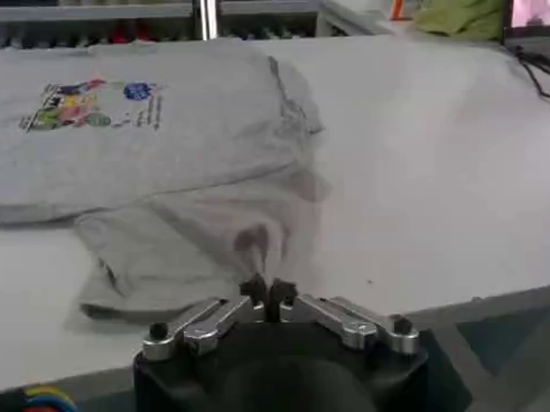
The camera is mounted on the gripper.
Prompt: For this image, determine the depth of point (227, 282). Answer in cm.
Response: 22.2

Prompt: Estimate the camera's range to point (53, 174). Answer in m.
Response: 0.308

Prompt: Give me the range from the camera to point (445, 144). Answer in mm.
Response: 386

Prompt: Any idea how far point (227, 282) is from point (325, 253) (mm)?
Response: 72

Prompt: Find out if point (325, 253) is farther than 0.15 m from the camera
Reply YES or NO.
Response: YES

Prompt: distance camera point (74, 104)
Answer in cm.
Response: 42.3

